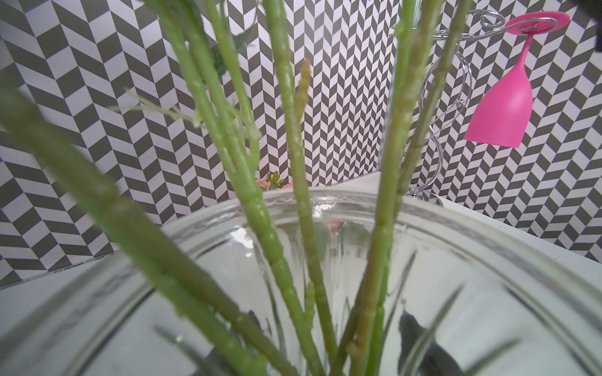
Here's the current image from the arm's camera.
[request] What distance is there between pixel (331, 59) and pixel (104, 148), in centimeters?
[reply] 46.8 cm.
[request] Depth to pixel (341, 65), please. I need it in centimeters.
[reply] 52.1 cm.
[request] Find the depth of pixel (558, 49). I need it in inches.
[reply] 17.3 in.
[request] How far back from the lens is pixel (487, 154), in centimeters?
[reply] 57.5 cm.
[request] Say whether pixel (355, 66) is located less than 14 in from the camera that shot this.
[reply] No.
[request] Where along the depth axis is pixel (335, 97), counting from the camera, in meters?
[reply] 0.549 m.
